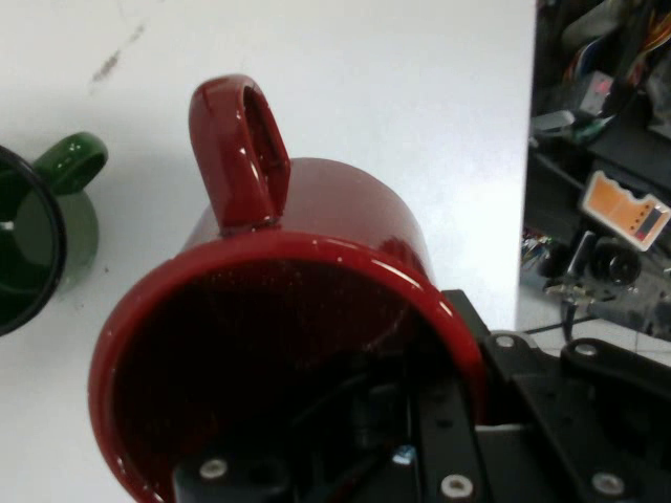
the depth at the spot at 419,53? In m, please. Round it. Approximately 0.37 m.
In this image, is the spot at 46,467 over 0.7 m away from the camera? No.
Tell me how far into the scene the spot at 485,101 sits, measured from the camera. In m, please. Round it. Approximately 0.38 m.
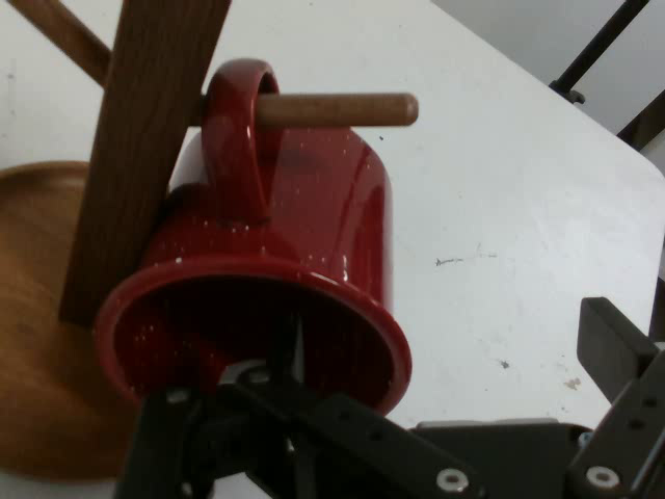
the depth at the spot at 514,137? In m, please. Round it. Approximately 0.50 m.
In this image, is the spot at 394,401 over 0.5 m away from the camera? No.
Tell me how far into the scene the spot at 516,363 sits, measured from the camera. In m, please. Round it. Approximately 0.37 m.
